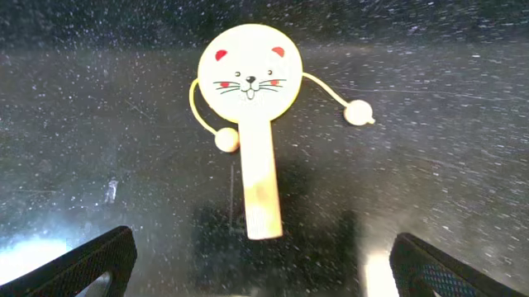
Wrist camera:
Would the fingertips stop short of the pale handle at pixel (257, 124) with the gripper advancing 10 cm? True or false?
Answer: False.
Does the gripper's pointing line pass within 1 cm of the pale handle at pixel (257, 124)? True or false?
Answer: False.
